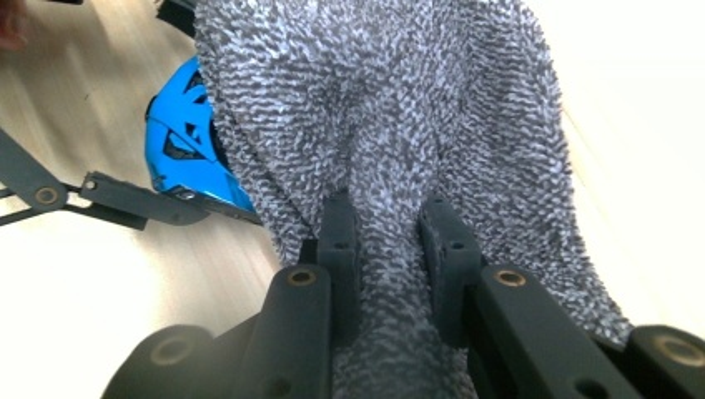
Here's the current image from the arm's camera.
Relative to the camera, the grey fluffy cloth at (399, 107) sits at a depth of 9.8 cm.
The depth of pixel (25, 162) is 10.3 cm.
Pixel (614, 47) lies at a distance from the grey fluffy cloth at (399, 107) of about 13.2 cm.
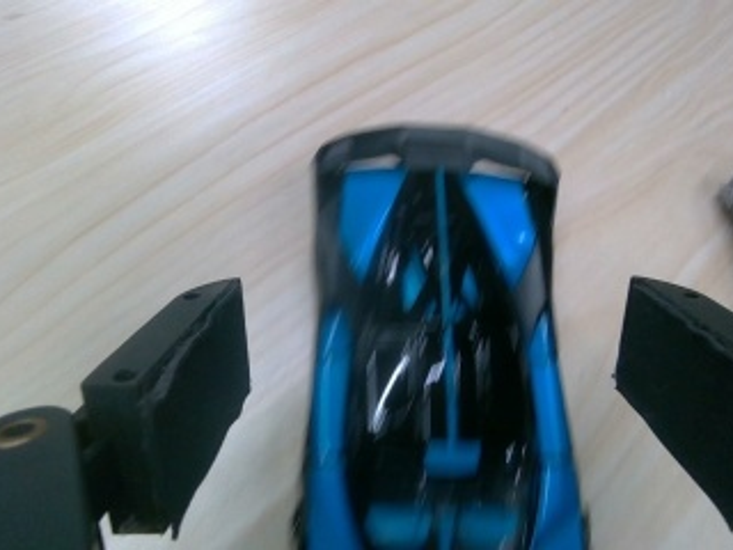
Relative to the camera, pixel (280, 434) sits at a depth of 13.8 cm.
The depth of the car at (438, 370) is 11.5 cm.
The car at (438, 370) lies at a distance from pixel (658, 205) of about 11.9 cm.
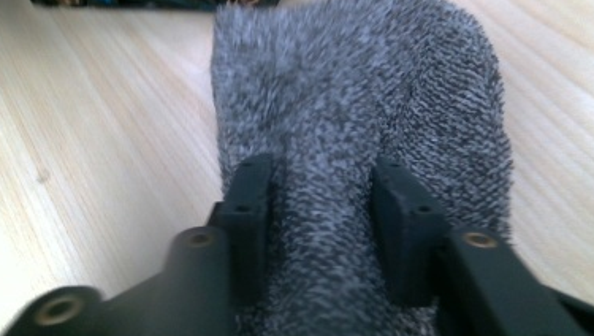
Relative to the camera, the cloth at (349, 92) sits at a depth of 9.7 cm.
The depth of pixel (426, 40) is 10.6 cm.
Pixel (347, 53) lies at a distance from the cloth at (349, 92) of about 1.4 cm.
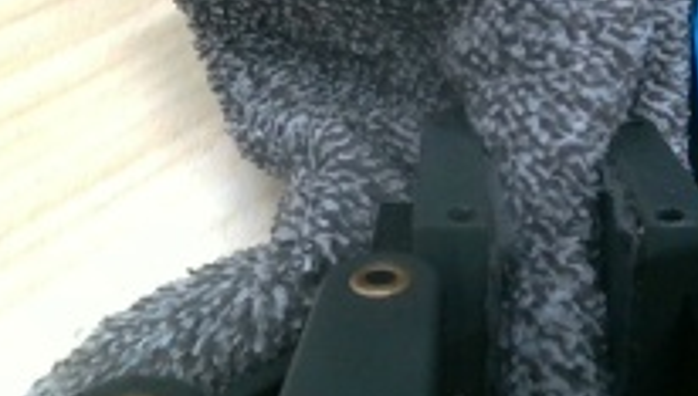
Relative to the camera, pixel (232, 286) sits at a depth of 8.7 cm.
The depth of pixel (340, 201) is 9.2 cm.
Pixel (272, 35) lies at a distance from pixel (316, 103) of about 1.1 cm.
